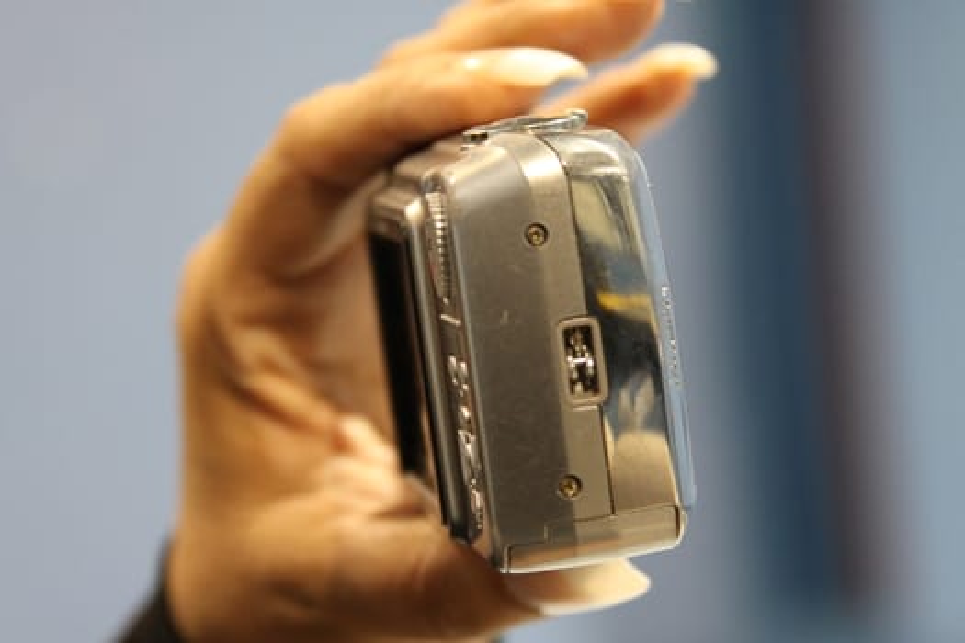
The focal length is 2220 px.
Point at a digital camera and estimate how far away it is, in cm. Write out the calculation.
Position in the image: (533, 342)
Edges: (489, 125), (581, 563)
Size in the image = √((581 − 489)² + (563 − 125)²) = 448 px
Physical size ≈ 5.7 cm
Depth = focal length × physical size ÷ size in the image = 2220 × 5.7 ÷ 448 = 28.2 cm
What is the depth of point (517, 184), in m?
0.281
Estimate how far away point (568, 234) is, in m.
0.280
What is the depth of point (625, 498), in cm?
28.5
